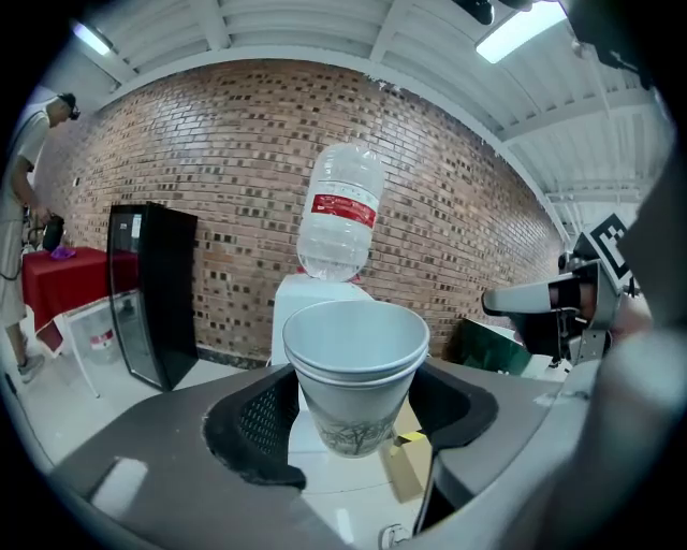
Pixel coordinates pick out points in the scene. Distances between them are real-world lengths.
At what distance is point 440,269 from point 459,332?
698 mm

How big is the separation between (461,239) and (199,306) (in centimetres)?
199.0

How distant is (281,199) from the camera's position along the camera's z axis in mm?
845

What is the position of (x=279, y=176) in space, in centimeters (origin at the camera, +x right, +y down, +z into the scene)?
(-38.4, -58.2, 81.5)

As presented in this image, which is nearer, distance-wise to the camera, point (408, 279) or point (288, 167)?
point (288, 167)

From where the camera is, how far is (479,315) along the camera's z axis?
1358 millimetres

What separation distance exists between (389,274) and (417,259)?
9.34 inches

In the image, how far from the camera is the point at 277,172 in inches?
31.76

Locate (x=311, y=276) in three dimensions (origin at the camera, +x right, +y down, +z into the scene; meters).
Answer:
(-0.105, -0.001, 0.492)

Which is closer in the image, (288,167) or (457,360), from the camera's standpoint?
(288,167)

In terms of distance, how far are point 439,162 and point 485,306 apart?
4.393 feet

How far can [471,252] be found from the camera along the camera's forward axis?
1184 mm

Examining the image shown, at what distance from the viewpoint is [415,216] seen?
1018 mm

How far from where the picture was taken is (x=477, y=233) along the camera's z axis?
1.161 meters

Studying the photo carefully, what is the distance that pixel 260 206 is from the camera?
830mm

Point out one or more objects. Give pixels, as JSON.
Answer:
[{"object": "grey tree drawing", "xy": [356, 436]}]

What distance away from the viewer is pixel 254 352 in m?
0.978

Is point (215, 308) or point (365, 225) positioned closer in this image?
point (365, 225)
